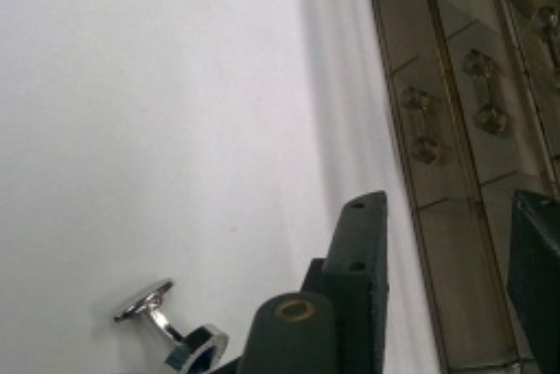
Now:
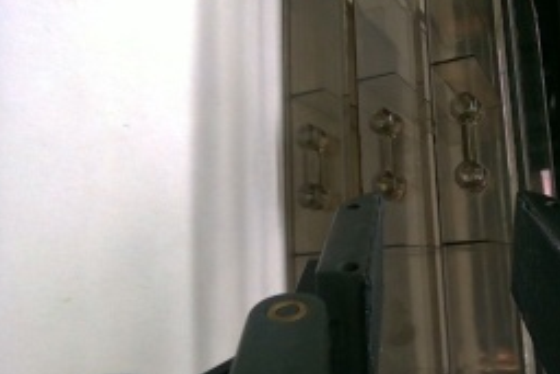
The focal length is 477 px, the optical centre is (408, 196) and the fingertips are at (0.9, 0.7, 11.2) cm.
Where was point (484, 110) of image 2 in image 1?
out of view
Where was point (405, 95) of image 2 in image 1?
[493, 42]
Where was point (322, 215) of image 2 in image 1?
[436, 164]
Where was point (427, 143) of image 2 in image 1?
[522, 81]
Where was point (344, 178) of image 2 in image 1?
[449, 125]
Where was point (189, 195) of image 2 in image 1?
[317, 154]
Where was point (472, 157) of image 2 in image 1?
out of view
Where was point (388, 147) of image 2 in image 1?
[483, 85]
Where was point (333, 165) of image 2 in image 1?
[438, 120]
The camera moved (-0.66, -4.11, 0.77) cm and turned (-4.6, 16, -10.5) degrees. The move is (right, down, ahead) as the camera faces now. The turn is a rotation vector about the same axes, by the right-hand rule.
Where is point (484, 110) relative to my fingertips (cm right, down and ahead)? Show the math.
Match in image 1: out of view, so can't triangulate
Depth by eye ~ 17.9 cm
Right of the camera = (x - centre x) * depth / focal length = (484 - 408) * 17.9 / 477 = 2.9 cm
Down from the camera = (y - centre y) * depth / focal length = (110 - 196) * 17.9 / 477 = -3.2 cm
Offset = (right, down, depth) - fingertips = (2.9, -3.2, 17.9) - (0.9, 0.7, 11.2) = (2.0, -3.9, 6.7) cm
Between the fingers? no
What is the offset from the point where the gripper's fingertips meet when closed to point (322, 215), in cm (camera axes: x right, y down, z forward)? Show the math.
Match in image 1: (436, 164)
Lens distortion: small
Corrected for the turn = (436, 164) rotated by (4.6, -16, 10.5) degrees = (311, 117)
Shift in y = 117 - 215 = -98 px
Pixels from centre = 117 - 196 = -79 px
Depth = (focal length * move down - pixels from centre * move ahead) / shift = (477 * (-4.11) - (-79) * 0.77) / (-98) = (-1960.47 - (-60.83)) / (-98) = -1899.64 / (-98) = 19.4 cm
Right of the camera = (x - centre x) * depth / focal length = (322 - 408) * 19.4 / 477 = -3.5 cm
Down from the camera = (y - centre y) * depth / focal length = (215 - 196) * 19.4 / 477 = 0.8 cm
Offset = (right, down, depth) - fingertips = (-3.5, 0.8, 19.4) - (0.9, 0.7, 11.2) = (-4.4, 0.1, 8.2) cm
Between the fingers? no
